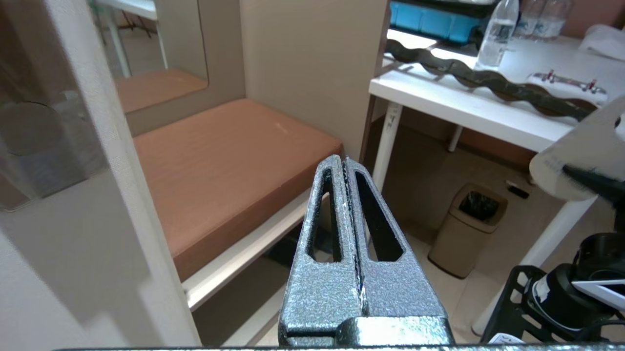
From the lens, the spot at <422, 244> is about 130.1 cm away.
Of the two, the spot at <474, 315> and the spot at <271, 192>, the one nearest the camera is the spot at <271, 192>.
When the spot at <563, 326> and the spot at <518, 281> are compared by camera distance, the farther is the spot at <518, 281>.
